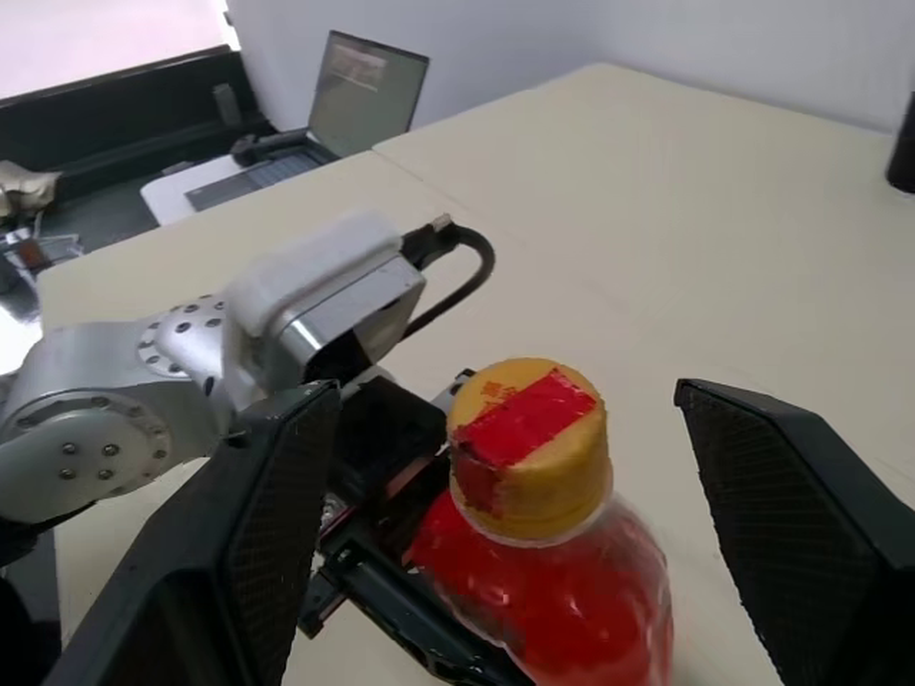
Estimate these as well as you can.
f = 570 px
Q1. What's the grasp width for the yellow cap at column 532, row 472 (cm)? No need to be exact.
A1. 3

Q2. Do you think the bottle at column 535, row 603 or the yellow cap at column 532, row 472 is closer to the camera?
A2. yellow cap

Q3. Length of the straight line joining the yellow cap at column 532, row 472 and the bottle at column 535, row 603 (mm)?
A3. 38

